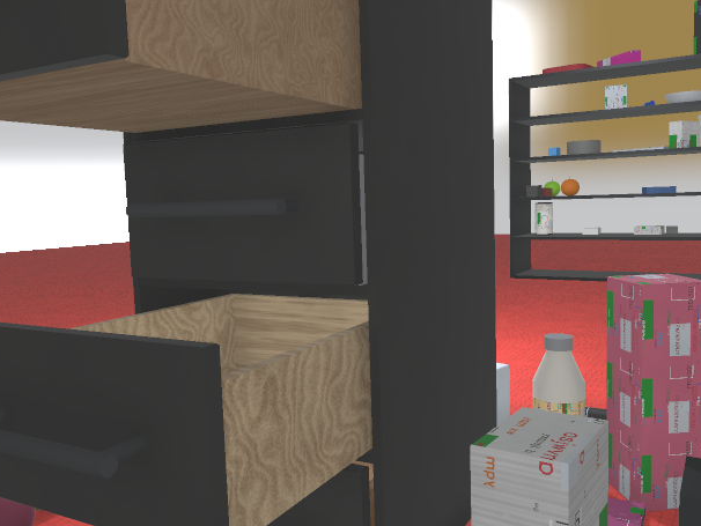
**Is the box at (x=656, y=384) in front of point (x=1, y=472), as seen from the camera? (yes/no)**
No.

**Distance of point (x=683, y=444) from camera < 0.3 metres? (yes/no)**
No.

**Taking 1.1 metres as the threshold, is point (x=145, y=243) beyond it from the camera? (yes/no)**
No.

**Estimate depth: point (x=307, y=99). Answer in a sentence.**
The depth is 0.412 metres.

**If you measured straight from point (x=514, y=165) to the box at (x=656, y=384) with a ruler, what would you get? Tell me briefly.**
~1.921 metres

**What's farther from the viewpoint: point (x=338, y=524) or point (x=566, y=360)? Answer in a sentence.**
Point (x=566, y=360) is more distant.

